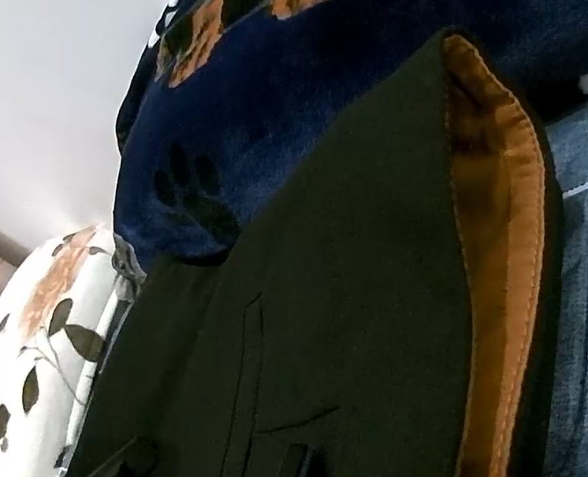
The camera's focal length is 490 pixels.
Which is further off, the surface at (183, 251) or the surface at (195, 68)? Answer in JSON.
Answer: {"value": "surface at (183, 251)"}
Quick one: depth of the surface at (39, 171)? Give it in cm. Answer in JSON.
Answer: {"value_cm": 81.3}
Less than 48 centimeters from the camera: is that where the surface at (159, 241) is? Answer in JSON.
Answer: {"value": true}
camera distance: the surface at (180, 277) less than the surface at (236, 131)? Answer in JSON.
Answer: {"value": false}
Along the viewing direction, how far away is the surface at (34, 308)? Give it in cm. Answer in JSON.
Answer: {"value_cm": 62.8}
